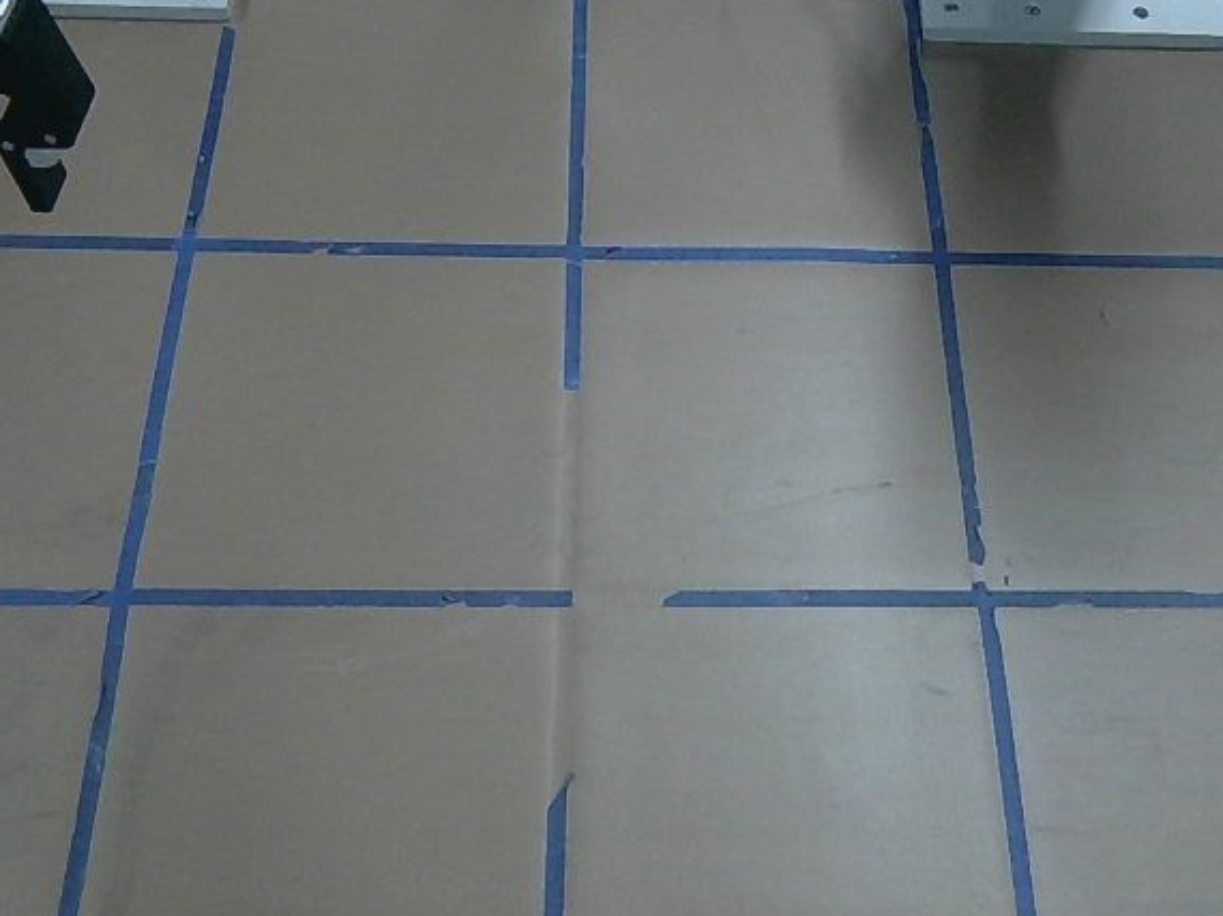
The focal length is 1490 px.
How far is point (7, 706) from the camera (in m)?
0.804
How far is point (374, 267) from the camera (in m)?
0.954
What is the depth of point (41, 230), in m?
0.953
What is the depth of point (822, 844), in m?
0.791
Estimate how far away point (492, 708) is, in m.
0.824
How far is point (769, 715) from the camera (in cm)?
82.5
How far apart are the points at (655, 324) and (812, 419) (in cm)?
11.8
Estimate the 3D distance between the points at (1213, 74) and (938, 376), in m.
0.341
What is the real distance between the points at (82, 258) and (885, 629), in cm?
55.2
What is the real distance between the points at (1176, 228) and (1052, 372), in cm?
14.8
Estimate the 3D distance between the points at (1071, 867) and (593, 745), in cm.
26.3
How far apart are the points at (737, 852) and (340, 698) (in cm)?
23.1
